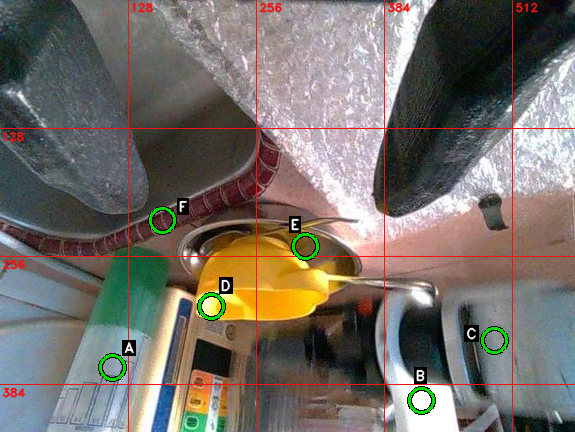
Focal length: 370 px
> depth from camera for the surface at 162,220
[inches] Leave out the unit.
13.2
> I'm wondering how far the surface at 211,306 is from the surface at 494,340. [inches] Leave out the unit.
9.1
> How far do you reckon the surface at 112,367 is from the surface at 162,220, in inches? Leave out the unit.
5.3
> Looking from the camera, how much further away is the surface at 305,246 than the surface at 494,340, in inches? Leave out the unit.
6.7
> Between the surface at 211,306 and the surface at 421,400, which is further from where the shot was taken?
surface at 211,306
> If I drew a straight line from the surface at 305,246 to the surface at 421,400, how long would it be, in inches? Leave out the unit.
6.6
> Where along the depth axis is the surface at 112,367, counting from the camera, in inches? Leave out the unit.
12.2
